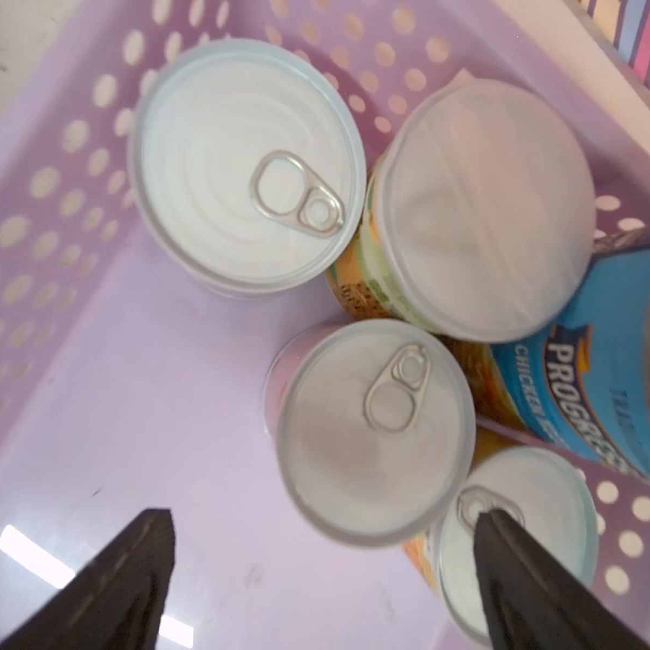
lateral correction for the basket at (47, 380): Left.
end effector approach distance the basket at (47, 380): 65mm.
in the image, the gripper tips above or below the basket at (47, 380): Below.
